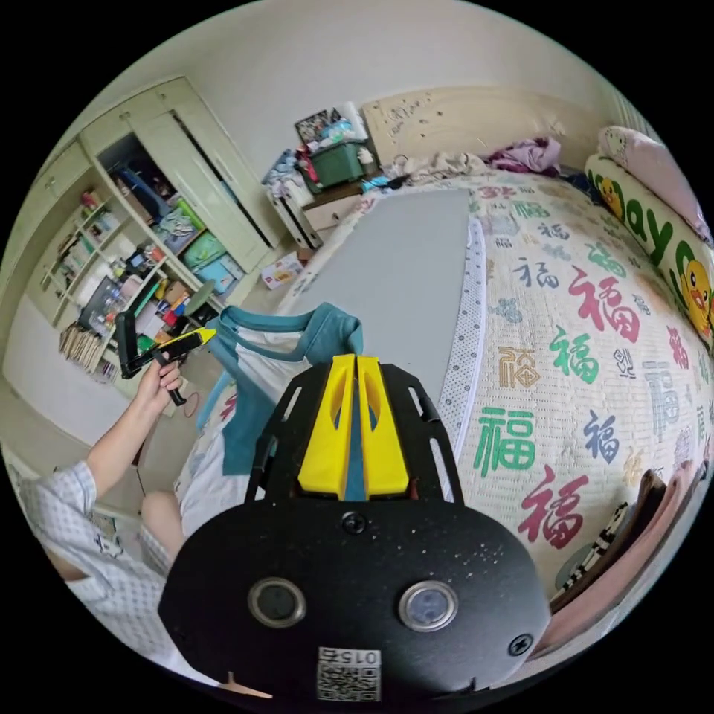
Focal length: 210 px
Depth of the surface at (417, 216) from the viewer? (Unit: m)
About 0.783 m from the camera.
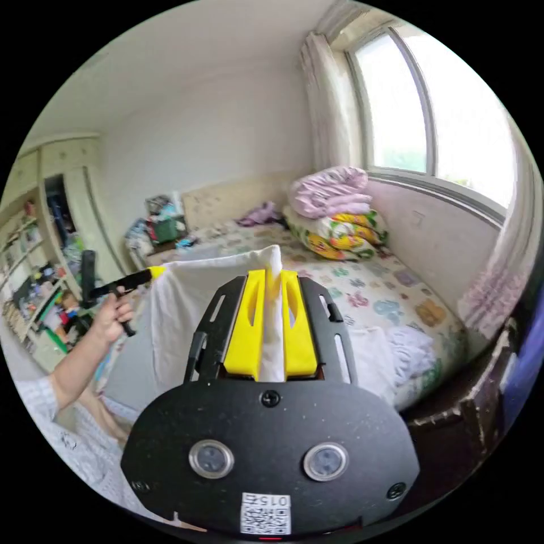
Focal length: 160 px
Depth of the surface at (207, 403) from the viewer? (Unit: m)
About 0.042 m from the camera.
